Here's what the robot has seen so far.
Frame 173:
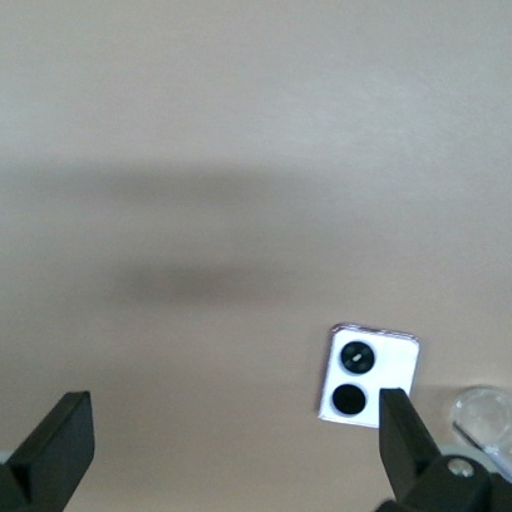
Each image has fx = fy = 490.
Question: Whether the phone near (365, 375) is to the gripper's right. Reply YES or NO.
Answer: YES

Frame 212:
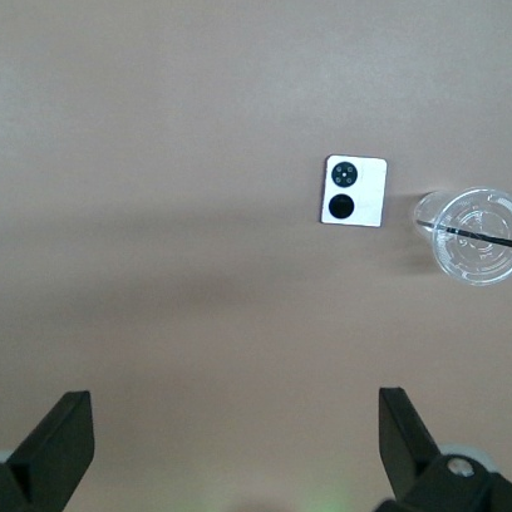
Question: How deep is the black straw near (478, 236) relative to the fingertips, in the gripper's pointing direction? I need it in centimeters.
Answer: 31.9 centimeters

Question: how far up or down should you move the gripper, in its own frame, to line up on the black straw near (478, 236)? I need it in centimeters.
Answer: up: 0.7 centimeters

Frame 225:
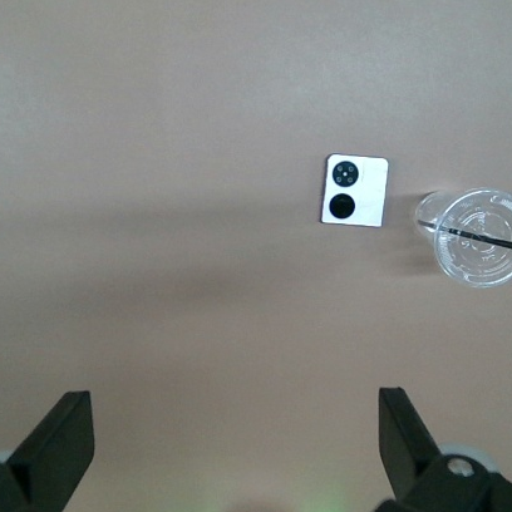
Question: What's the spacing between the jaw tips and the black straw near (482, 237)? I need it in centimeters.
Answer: 38.5 centimeters

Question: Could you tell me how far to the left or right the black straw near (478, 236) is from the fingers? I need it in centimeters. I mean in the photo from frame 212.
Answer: right: 22.4 centimeters

